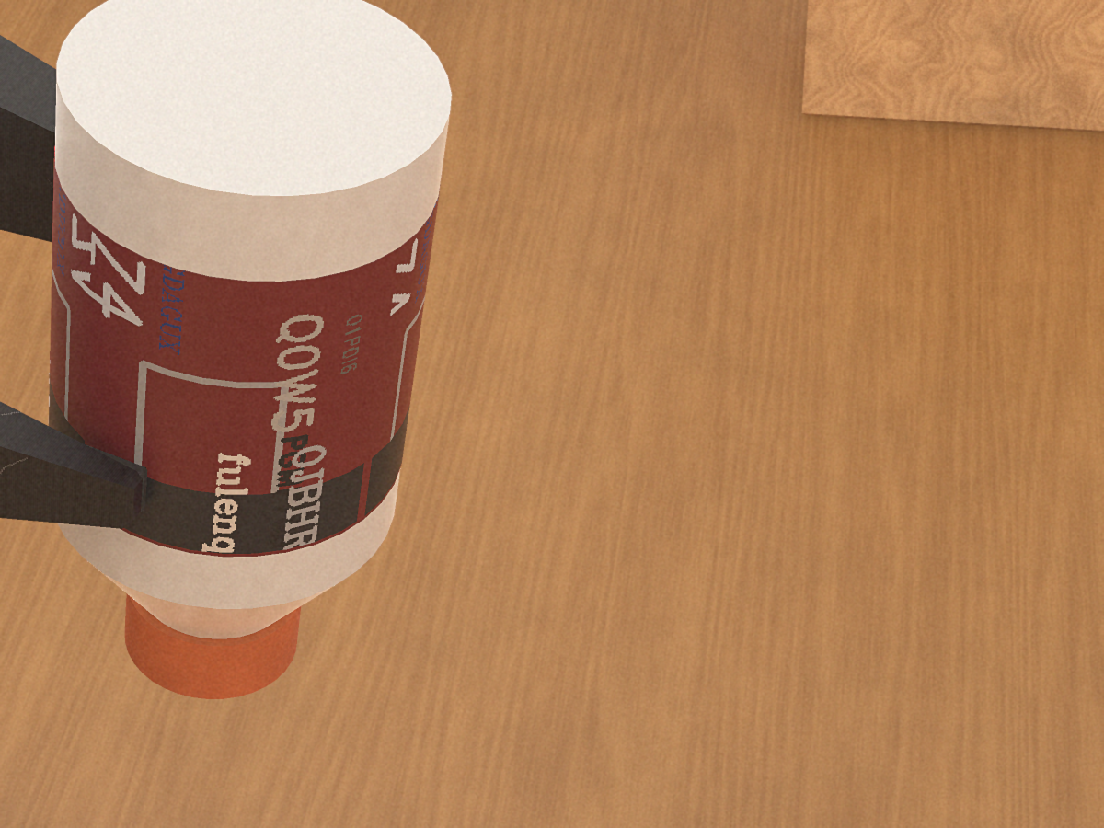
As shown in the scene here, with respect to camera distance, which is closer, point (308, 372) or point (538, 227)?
point (308, 372)

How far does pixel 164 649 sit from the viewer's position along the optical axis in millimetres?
441

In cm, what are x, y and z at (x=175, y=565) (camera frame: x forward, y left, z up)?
(40.7, 5.9, -2.4)

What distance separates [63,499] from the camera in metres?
0.40

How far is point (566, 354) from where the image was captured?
1.72 m

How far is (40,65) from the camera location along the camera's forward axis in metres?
0.46

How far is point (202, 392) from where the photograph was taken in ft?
1.26

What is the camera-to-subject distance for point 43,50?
79.98 inches

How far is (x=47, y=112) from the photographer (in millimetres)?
448

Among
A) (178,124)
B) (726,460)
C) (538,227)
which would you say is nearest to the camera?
(178,124)

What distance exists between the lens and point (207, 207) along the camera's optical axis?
14.27 inches

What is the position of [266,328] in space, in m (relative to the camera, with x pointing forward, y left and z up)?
(0.377, 0.041, 0.012)

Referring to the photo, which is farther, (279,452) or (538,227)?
(538,227)

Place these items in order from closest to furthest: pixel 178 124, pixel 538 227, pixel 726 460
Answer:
pixel 178 124 → pixel 726 460 → pixel 538 227

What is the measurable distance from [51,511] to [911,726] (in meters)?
1.10

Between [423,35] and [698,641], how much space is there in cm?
71.1

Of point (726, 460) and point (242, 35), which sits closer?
point (242, 35)

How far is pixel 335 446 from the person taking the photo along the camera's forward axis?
1.306 feet

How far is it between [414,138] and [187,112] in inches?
1.28

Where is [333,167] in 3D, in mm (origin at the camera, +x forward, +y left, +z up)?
(368, 31, 35)

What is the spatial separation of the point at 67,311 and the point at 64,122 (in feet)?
0.11

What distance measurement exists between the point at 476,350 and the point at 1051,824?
1.727 feet

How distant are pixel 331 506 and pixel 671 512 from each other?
119.1cm
